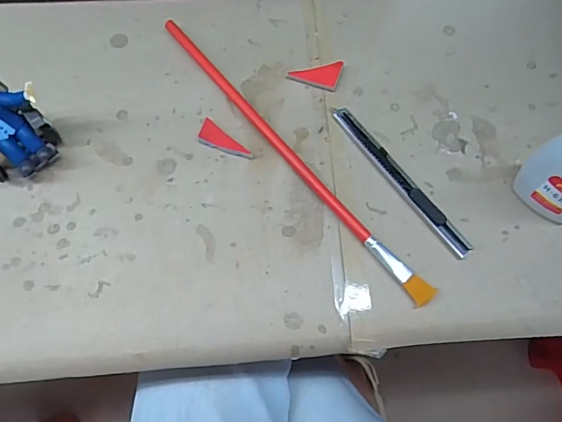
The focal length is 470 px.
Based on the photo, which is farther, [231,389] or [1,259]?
[231,389]

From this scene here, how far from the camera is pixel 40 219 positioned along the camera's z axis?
30.1cm

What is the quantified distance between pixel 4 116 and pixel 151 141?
88 millimetres

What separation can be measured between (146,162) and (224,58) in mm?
95

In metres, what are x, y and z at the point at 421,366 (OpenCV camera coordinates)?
(0.296, 0.329, 0.983)

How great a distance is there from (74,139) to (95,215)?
0.060 meters

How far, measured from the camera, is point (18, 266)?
0.291 metres

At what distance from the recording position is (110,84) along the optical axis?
1.099 ft

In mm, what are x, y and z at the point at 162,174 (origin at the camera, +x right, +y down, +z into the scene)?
(-79, -24, 308)

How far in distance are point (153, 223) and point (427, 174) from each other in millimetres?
180

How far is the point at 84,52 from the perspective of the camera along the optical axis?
0.344m

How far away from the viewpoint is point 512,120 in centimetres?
31.7

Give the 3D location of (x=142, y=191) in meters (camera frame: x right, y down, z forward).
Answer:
(-0.091, -0.013, 0.305)

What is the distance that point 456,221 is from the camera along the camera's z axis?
29.4cm

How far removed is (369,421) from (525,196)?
0.241 metres

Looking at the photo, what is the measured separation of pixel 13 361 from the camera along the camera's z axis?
10.75 inches

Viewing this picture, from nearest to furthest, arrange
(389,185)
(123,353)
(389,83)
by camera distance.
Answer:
(123,353) < (389,185) < (389,83)

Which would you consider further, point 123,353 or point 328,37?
point 328,37

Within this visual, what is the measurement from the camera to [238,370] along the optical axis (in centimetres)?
36.8

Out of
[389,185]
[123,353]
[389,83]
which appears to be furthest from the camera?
[389,83]

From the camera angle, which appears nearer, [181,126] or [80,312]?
[80,312]

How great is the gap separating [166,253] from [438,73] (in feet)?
0.737

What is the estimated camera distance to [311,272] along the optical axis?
0.928 feet
